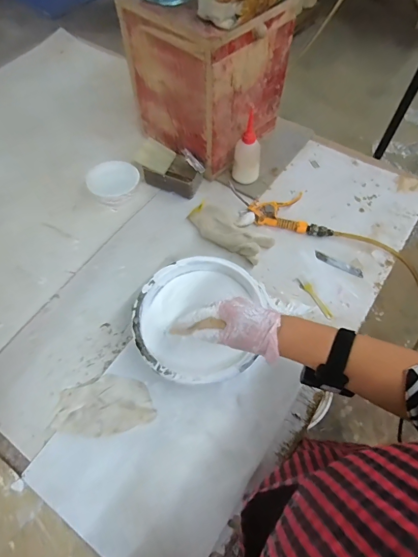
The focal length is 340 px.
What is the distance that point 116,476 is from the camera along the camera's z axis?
52.0 cm

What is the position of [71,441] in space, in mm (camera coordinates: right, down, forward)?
(-219, 260, 544)

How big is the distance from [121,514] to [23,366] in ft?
0.989

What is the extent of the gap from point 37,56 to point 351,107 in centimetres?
145.5

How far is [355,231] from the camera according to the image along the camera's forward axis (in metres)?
0.744

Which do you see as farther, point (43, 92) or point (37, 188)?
point (43, 92)

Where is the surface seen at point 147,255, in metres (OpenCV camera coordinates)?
(-0.130, -0.048, 0.723)

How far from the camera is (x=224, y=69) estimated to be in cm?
61.2

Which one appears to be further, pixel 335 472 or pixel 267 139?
pixel 267 139

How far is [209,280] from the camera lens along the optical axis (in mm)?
614

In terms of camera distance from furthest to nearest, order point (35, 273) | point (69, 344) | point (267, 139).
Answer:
point (267, 139) > point (35, 273) > point (69, 344)

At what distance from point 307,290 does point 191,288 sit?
0.773ft

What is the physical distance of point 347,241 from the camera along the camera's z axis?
0.727m

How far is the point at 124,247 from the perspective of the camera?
72.9cm

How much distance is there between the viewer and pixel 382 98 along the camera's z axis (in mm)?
1693

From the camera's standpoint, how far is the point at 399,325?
1.348m

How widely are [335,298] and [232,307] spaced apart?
303 millimetres

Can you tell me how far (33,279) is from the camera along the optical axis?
0.695 m

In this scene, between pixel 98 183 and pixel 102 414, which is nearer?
pixel 102 414

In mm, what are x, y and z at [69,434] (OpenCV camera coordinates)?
(-223, 251, 548)

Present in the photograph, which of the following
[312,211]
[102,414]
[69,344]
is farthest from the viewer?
[312,211]

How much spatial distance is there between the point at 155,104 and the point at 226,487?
76.9cm

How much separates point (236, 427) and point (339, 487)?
31.8cm
